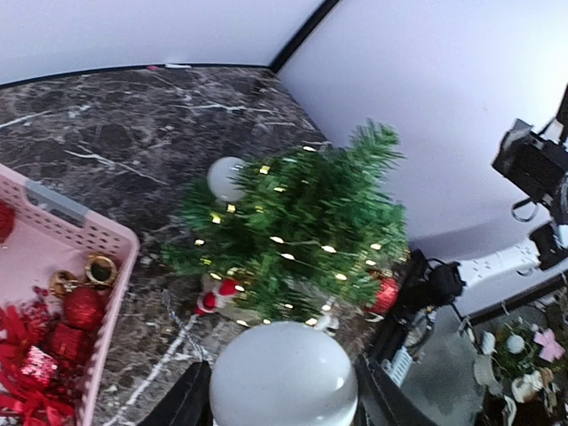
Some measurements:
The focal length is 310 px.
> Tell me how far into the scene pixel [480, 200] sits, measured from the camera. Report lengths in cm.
68.0 centimeters.
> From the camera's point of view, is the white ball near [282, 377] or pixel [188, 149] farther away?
Pixel [188, 149].
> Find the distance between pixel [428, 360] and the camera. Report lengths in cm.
60.7 centimeters.
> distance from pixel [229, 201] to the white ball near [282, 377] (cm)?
24.8 centimeters.
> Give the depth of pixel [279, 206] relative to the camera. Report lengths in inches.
9.5 inches.
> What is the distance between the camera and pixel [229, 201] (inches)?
12.2 inches.
